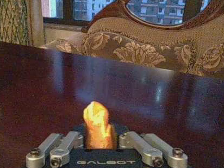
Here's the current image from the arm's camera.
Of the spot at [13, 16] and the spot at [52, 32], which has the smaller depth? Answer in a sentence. That would be the spot at [13, 16].
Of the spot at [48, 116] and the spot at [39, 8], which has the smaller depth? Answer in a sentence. That would be the spot at [48, 116].
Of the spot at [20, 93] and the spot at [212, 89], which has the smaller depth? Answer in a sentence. That would be the spot at [20, 93].
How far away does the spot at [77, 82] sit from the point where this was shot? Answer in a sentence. I'd say 32.7 cm.
